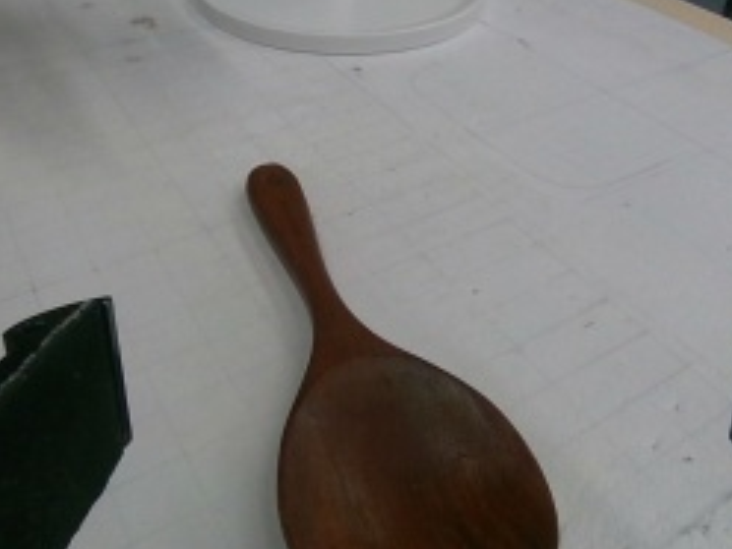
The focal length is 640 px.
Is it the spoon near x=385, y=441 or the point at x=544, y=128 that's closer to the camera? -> spoon near x=385, y=441
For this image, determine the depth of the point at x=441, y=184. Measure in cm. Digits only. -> 30.5
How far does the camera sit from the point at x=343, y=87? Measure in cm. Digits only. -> 37.3
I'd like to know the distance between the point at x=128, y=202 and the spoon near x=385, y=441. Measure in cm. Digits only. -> 17.1
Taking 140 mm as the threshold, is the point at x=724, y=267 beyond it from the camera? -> Yes.
